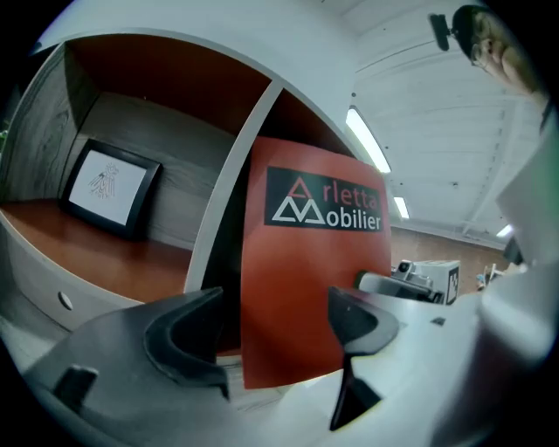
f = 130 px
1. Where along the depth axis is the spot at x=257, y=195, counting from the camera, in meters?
Approximately 0.097 meters.
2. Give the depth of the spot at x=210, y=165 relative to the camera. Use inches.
The camera is 7.3 inches from the spot at x=210, y=165.
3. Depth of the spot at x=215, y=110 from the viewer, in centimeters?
Somewhere near 13.4 centimeters.
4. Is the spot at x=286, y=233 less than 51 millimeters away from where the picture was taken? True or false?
false
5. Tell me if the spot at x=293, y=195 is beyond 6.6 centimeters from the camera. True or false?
true
